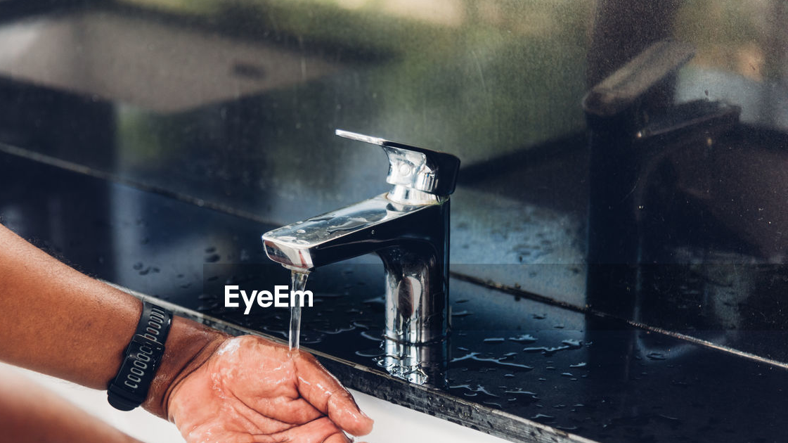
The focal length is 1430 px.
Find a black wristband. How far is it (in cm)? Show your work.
Pixel: (140, 358)
Opposite edges: (120, 409), (162, 307)
Apparent span = sqrt((162 - 120)^2 + (409 - 307)^2) = 110 px
Real span: about 7.1 cm
Depth = focal length * real span / apparent span = 1430 * 7.1 / 110 = 92.3 cm
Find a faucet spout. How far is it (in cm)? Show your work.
Pixel: (398, 249)
Opposite edges: (365, 136), (422, 382)
Apparent span = sqrt((422 - 365)^2 + (382 - 136)^2) = 253 px
Real span: about 16.0 cm
Depth = focal length * real span / apparent span = 1430 * 16.0 / 253 = 90.4 cm
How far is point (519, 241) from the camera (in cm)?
101.5
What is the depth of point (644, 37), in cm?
91.0
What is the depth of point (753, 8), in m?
0.861
